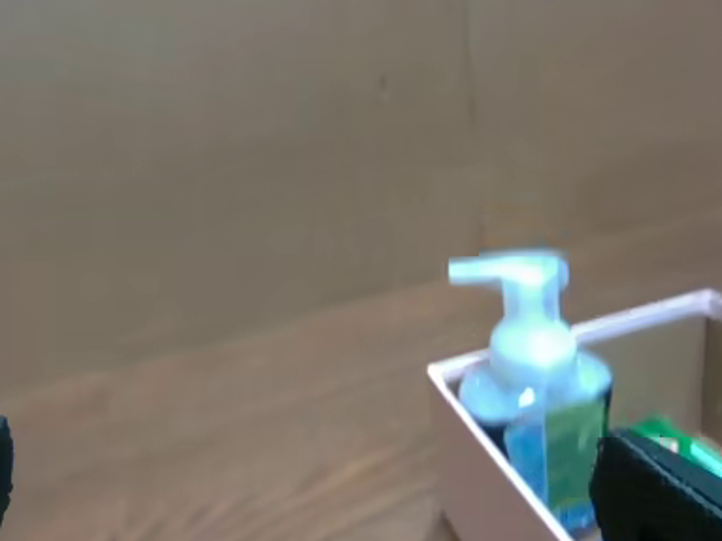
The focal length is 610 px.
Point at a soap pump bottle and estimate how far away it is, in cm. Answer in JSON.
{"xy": [534, 394], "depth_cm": 30.4}
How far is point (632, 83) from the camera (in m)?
0.70
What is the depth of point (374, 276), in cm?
68.7
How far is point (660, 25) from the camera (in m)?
0.69
